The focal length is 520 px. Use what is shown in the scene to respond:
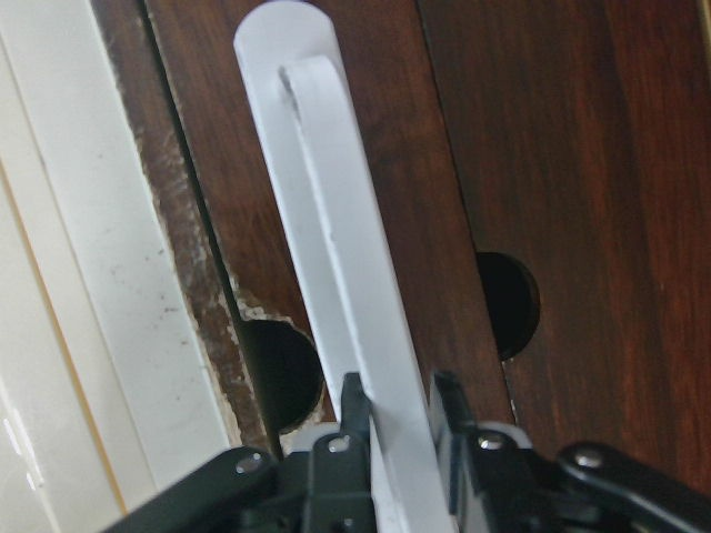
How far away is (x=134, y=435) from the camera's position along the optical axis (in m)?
0.167

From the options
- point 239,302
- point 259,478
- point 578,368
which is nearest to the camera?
point 259,478

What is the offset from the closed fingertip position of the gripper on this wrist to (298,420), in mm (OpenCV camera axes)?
(-33, 12, 10)

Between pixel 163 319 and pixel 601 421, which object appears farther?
pixel 601 421

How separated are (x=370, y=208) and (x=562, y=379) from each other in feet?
0.328

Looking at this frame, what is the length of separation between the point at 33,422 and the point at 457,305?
0.460 feet

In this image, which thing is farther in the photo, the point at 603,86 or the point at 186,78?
the point at 603,86

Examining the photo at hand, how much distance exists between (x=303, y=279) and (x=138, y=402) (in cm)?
6.7

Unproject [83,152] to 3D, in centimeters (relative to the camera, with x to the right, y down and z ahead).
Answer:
(-8.4, -3.4, 15.6)

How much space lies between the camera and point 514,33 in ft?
0.551

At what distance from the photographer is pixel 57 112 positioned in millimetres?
154

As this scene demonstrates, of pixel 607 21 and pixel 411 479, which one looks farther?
pixel 607 21

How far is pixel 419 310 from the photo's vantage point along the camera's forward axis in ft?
0.563

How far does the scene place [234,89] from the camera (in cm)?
15.5

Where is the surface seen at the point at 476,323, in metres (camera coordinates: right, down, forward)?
(0.038, 0.020, 0.175)

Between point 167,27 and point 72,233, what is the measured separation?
0.223 ft

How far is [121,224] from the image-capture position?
6.28 inches

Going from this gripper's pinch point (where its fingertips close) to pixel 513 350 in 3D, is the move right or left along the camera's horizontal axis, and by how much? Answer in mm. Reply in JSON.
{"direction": "right", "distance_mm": 40}

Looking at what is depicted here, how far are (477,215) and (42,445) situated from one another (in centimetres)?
15.8

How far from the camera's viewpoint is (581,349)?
0.183 m

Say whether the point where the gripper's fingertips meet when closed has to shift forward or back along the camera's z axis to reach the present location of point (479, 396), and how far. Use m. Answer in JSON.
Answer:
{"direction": "forward", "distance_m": 0.019}

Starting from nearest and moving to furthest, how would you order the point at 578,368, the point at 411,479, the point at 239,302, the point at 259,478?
the point at 259,478 → the point at 411,479 → the point at 239,302 → the point at 578,368

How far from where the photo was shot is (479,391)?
0.178 m

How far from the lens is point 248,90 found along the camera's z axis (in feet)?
0.501

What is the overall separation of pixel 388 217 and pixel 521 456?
0.285ft

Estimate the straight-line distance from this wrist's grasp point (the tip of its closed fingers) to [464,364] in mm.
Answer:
28

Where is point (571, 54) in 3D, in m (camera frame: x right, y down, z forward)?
(0.068, -0.069, 0.172)
